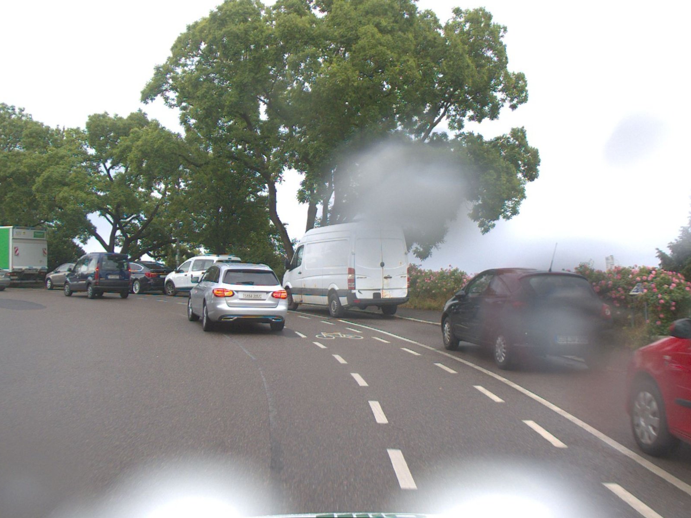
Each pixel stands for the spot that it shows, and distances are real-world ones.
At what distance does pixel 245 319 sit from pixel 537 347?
650cm

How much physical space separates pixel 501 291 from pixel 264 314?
5.17 metres

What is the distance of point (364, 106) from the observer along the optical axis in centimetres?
2708

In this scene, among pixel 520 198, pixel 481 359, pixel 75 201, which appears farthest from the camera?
pixel 75 201

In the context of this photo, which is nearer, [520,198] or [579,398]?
[579,398]

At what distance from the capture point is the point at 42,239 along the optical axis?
137 feet

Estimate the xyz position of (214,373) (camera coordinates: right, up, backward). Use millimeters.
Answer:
(-1740, -1446, -9252)

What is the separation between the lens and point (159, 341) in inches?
518

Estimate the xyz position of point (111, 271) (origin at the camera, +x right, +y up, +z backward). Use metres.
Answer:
(-9.45, -0.50, -28.00)

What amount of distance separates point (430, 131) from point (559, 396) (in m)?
22.6

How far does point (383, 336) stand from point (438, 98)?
525 inches

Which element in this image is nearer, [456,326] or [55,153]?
[456,326]

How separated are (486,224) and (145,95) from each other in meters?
17.7

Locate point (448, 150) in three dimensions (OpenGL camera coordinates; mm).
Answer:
(3606, 3649, -24506)

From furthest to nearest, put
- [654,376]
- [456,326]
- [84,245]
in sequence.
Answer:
[84,245], [456,326], [654,376]

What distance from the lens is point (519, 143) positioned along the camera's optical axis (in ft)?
100

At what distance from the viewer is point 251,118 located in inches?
1338

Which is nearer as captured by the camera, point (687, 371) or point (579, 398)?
point (687, 371)

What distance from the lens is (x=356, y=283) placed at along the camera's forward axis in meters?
19.2

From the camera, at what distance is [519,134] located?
1185 inches

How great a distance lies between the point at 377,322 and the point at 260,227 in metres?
22.1

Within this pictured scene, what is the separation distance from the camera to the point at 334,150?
1005 inches

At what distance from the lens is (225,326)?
14.3 m
